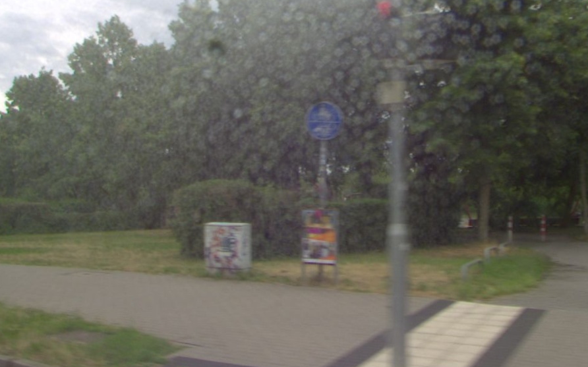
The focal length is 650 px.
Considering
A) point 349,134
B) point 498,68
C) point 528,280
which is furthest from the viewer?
point 349,134

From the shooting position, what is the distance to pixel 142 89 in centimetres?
3926

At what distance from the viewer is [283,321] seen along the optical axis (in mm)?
7859

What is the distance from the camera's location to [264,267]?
13891 mm

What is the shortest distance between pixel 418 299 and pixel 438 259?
7009 millimetres

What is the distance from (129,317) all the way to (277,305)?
205cm

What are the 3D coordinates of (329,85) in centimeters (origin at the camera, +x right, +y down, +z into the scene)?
(122, -322, 2226)

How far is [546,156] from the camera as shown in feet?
101

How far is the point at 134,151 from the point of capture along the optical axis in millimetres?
37826

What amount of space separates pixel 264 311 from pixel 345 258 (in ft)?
26.9

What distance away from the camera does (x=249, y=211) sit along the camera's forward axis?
15919mm

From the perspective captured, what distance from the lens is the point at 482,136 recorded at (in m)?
18.2

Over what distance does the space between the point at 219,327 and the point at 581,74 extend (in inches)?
581

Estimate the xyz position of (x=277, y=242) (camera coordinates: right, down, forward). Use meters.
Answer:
(-0.44, 1.47, 16.70)

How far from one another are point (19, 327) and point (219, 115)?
67.8 ft

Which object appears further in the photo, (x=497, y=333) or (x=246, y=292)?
(x=246, y=292)

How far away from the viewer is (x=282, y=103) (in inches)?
857

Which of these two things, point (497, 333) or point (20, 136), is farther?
point (20, 136)

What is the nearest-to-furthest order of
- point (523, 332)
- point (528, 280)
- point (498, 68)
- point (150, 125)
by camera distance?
point (523, 332) → point (528, 280) → point (498, 68) → point (150, 125)

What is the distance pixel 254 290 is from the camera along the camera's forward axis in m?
10.3

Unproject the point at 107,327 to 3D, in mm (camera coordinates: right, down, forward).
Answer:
(-2216, 1654, 7625)

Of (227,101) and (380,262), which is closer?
(380,262)

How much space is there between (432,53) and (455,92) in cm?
1284
